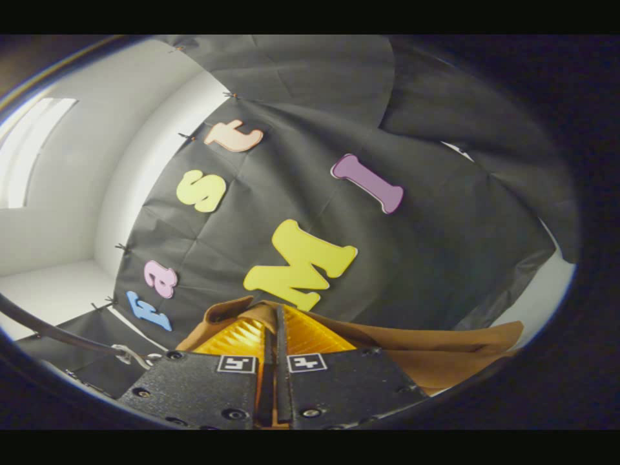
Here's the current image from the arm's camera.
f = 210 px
1. From this vantage point, how far off is pixel (275, 216) (inches)?
30.3 inches
2. I'm wondering how far pixel (304, 175) is from pixel (275, 216). (Unit: inches)
7.8 inches
3. I need to know: is pixel (332, 363) over 2 inches from the camera? Write 1 for yes and 0 for no.
1
4. Tell me by how much pixel (364, 320) is farther from the camera than pixel (250, 375). (Unit: inches)
26.9 inches
5. From this vantage point, how far off is pixel (340, 376) (inches)?
2.4 inches
6. How far does pixel (321, 241) lie from the point of view of this shot (inches)?
29.8 inches
7. From the camera's point of view, is pixel (304, 175) more than 54 inches away? Write 1 for yes and 0 for no.
0
